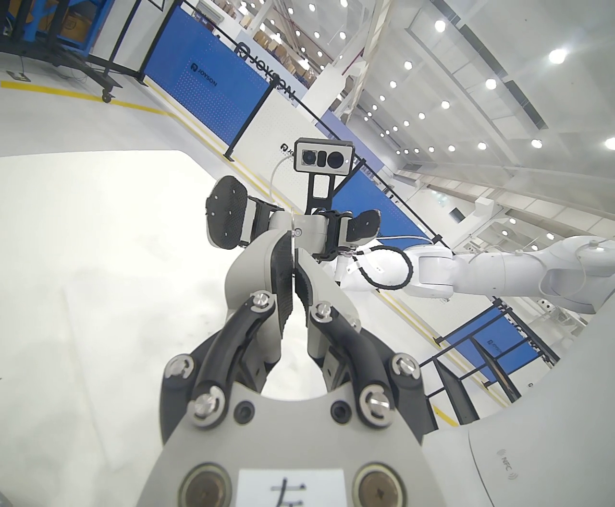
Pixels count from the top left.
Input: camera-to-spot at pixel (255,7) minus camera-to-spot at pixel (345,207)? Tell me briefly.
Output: 1.61 m farther.
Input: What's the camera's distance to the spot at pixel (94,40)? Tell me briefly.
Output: About 2.09 m.
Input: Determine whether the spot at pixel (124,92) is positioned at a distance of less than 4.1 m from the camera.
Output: yes
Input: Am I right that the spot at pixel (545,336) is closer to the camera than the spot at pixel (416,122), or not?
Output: yes
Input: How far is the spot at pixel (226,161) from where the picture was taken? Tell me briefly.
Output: It's roughly 3.16 m from the lens.
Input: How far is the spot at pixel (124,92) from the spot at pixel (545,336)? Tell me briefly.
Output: Somewhere around 7.41 m.
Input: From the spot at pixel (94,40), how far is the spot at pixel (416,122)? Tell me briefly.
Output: Roughly 6.78 m.
